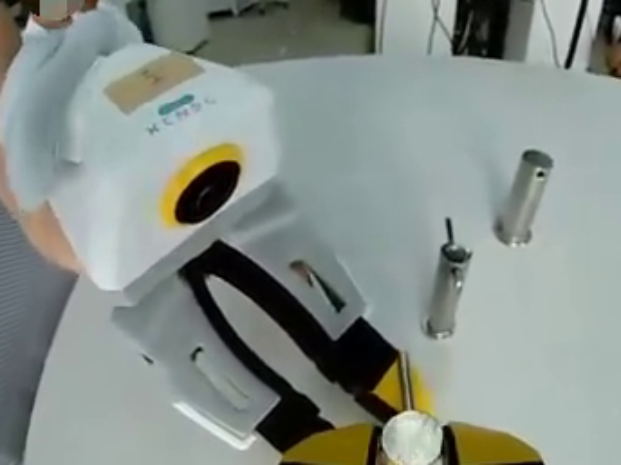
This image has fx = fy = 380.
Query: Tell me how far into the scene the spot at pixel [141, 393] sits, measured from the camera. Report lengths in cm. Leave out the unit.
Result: 19.3
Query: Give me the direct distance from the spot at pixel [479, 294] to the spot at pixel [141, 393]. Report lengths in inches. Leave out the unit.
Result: 8.1
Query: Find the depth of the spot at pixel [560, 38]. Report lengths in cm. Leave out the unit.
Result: 143.4
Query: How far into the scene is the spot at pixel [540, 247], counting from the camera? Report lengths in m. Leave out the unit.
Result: 0.222
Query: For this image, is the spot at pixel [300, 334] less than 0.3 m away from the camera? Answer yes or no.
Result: yes
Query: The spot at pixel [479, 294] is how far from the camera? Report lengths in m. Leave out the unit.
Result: 0.206
